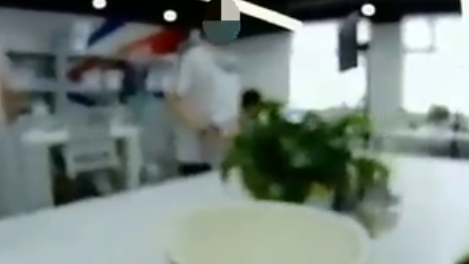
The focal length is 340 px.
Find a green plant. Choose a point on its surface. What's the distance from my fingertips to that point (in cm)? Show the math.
Where the fingertips would meet: at (245, 261), depth ≈ 12.4 cm
Green plant: at (289, 161), depth ≈ 64.4 cm
Ahead = object depth - fingertip depth = 64.4 - 12.4 = 52.0 cm
Right of the fingertips ≈ 7.6 cm
Down from the fingertips ≈ 0.6 cm
Straight-line distance = √(ahead² + right² + down²) = √(52.0² + 7.6² + 0.6²) = 52.6 cm
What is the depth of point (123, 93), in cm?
514.4
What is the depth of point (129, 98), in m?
5.015
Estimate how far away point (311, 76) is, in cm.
586.5
